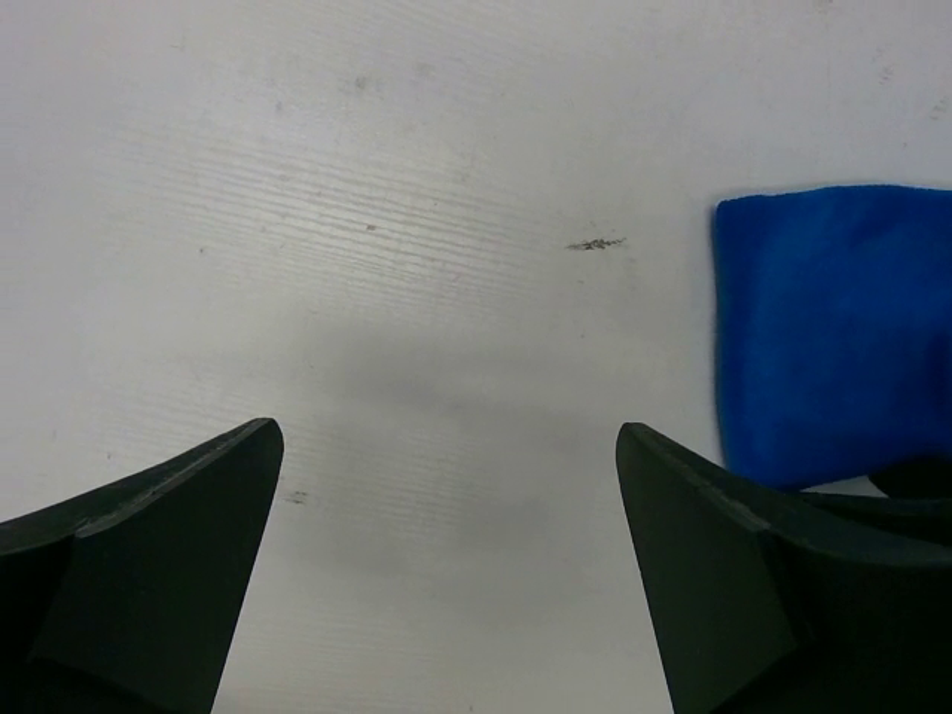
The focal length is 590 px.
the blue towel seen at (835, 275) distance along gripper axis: 14 centimeters.
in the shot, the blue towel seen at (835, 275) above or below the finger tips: Above.
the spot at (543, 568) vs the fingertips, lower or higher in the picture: Lower.
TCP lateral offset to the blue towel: Right by 19 centimeters.
